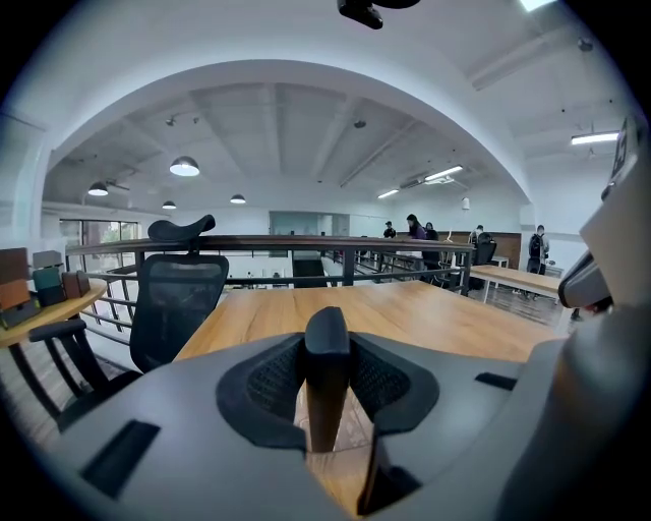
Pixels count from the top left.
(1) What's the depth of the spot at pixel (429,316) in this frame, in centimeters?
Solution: Around 44.7 centimeters
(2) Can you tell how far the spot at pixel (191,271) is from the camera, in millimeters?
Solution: Around 566 millimeters
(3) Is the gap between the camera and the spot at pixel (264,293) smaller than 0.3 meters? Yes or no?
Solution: No
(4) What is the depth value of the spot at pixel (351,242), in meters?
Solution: Around 0.870 meters
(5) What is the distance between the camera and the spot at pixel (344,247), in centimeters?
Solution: Around 86.3 centimeters
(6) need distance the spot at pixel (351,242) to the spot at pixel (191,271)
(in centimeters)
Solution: Around 82.6 centimeters
